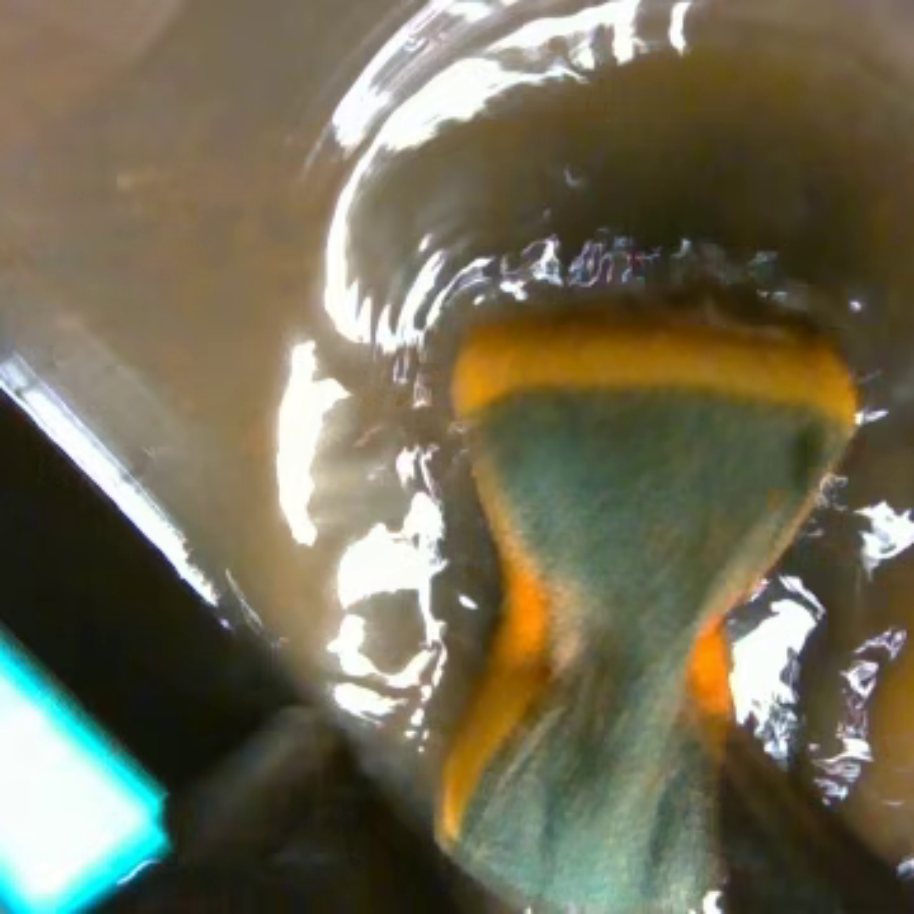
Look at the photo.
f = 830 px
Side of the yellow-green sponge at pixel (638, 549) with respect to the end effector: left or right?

Right

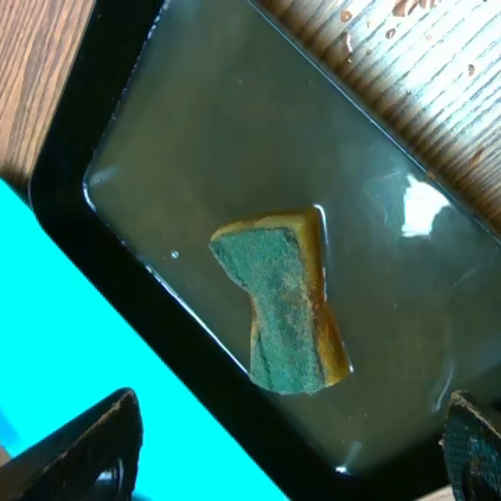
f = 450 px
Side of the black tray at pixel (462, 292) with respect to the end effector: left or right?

Right

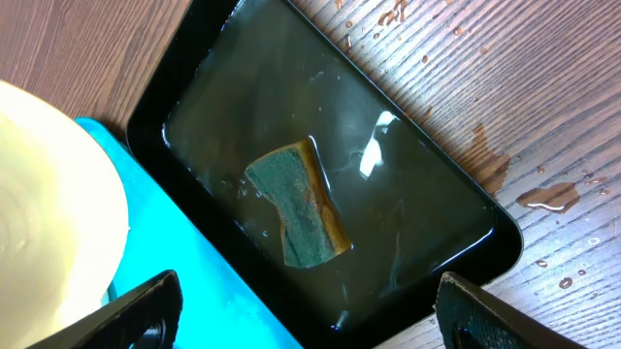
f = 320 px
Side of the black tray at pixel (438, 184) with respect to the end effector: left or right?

Right

